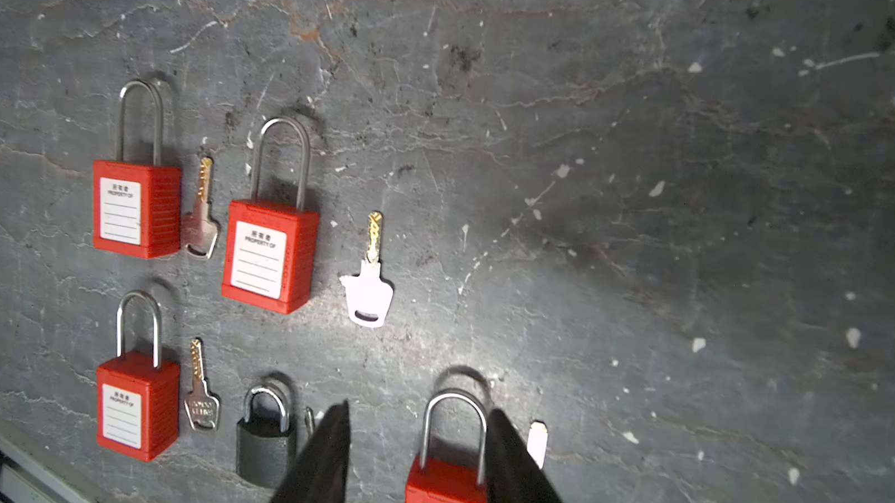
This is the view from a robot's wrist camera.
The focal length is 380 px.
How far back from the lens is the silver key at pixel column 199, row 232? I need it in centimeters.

approx. 20.8 centimeters

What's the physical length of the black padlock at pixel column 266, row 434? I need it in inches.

approx. 2.1 inches

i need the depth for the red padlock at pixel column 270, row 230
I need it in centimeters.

approx. 17.6 centimeters

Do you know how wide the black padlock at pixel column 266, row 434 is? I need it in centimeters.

approx. 3.2 centimeters

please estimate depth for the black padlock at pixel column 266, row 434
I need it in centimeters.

approx. 19.8 centimeters

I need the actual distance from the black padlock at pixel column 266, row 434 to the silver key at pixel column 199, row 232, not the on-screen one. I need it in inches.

approx. 4.2 inches

